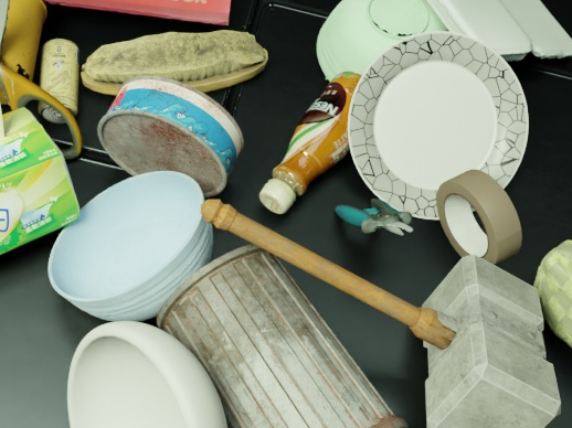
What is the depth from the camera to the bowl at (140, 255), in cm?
89.9
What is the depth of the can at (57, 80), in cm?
101.8
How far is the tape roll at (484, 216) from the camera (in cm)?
97.5
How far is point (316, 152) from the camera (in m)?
0.985
